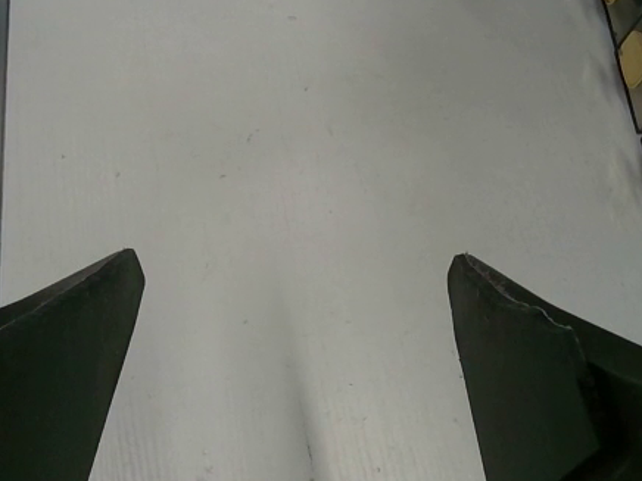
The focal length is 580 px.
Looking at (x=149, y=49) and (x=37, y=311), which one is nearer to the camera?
(x=37, y=311)

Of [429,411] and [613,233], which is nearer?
[429,411]

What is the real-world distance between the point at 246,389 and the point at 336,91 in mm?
208

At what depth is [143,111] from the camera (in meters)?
0.380

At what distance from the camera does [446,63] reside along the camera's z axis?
416mm

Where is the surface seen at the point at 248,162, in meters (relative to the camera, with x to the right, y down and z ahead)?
(-0.047, -0.051, 0.371)

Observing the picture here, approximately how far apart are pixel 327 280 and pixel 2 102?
24.8 cm

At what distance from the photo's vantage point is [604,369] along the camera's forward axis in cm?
7.8

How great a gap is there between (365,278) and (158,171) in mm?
147

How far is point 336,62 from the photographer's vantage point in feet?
1.344

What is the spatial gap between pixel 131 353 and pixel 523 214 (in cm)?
25.2

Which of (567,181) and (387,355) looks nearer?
(387,355)

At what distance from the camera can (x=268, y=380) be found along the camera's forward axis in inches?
12.51

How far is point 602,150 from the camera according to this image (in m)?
0.397

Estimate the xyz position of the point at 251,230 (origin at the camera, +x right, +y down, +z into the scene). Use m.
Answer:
(-0.043, -0.007, 0.352)

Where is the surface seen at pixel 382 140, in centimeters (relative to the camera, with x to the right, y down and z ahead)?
(4.1, -6.7, 38.5)

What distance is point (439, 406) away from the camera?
319 millimetres

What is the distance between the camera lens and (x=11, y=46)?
39.3 cm

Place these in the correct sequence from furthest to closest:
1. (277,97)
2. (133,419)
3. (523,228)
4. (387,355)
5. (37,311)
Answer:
(277,97) > (523,228) > (387,355) > (133,419) > (37,311)

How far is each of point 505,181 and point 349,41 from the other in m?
0.153

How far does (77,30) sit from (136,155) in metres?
0.118

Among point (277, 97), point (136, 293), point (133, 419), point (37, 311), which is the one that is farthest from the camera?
point (277, 97)

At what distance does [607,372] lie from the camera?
76 millimetres
